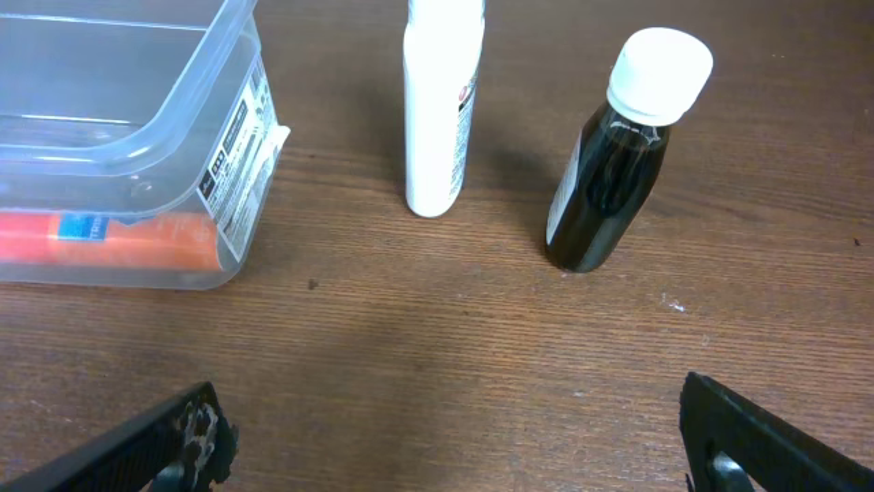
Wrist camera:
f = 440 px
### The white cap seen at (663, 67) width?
About 0.030 meters, judging by the image.

